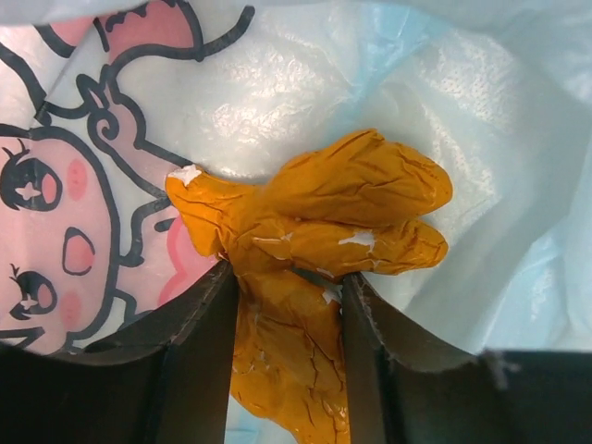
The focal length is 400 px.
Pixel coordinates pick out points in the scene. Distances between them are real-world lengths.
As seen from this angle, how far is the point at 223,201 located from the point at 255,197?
1.2cm

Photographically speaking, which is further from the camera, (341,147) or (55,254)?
(55,254)

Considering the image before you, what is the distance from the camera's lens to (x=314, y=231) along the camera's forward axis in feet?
0.41

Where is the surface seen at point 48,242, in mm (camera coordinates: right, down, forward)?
(-103, 9, 167)

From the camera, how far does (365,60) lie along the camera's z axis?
12.5 centimetres

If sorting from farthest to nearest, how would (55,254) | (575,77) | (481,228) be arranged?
(55,254)
(481,228)
(575,77)

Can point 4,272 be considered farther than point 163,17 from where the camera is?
Yes

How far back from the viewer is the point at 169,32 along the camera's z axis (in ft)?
0.43

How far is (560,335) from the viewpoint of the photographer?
149 mm

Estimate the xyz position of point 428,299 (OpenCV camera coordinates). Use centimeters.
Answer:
(5.1, 3.0, 15.2)

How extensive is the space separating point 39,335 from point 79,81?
12.0 centimetres

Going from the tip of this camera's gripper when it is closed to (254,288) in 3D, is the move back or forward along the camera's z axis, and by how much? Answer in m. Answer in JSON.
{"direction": "back", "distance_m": 0.020}

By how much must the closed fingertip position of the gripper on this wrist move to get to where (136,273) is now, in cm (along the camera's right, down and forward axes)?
(-6.4, 0.2, 1.7)

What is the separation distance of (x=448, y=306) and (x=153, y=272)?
11.9 centimetres

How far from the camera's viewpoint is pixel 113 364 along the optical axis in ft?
0.16

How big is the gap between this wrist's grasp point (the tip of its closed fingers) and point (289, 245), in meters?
0.03

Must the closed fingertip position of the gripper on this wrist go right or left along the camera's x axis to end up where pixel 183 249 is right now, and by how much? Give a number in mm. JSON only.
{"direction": "left", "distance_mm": 43}

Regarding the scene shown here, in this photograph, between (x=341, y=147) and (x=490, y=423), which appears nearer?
(x=490, y=423)

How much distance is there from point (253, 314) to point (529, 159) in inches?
4.09

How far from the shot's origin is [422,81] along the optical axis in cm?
12.5

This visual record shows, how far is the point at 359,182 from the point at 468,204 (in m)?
0.05

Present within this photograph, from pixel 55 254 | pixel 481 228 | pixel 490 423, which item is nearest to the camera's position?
pixel 490 423

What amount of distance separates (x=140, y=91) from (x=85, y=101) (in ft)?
0.07

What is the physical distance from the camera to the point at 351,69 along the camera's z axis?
127 millimetres

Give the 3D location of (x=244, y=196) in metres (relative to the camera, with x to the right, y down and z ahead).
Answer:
(-0.017, -0.008, 0.134)

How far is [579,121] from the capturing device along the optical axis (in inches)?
4.82

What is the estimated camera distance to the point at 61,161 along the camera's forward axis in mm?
153
